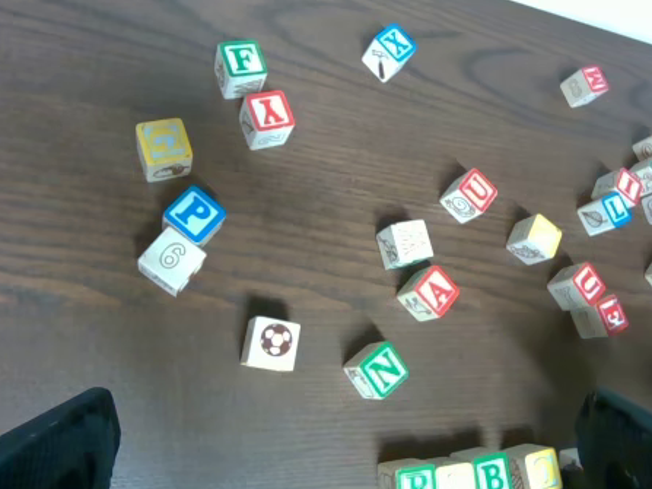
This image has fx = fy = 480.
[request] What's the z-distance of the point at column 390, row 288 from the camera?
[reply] 0.376 metres
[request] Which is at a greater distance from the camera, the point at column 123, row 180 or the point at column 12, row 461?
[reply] The point at column 123, row 180
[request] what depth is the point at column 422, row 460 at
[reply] 0.330 metres
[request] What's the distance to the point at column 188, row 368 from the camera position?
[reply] 0.313 metres
